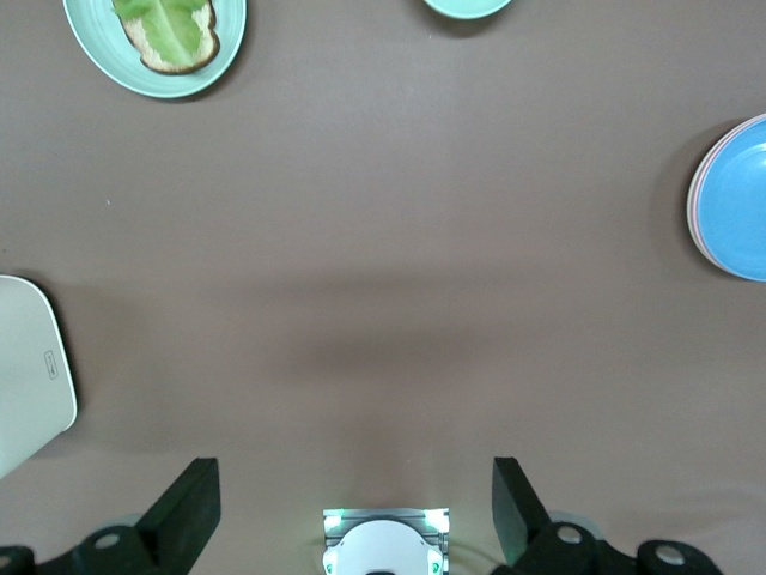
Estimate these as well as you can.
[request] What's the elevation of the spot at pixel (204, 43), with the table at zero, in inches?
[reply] 0.7 in
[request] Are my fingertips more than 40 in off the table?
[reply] no
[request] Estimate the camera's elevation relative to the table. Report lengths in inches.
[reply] 23.2 in
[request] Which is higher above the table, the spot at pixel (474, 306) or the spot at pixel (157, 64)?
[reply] the spot at pixel (157, 64)
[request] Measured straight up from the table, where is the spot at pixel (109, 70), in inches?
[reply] 0.8 in
